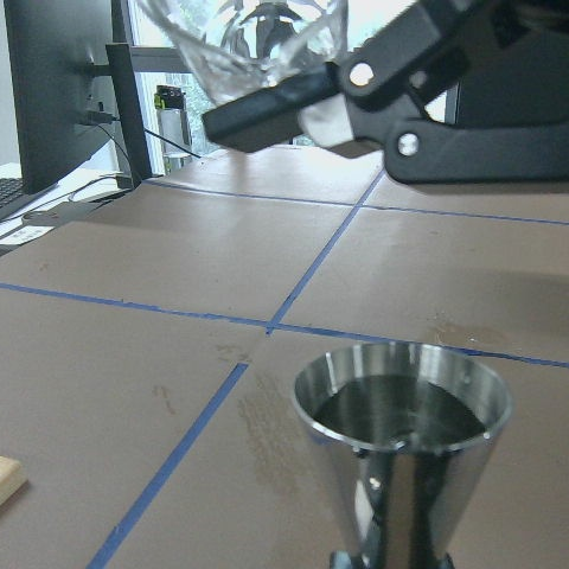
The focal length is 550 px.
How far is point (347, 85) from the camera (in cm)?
12.9
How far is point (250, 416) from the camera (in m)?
0.441
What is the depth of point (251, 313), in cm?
58.8
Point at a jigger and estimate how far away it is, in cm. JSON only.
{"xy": [404, 420], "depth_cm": 16.3}
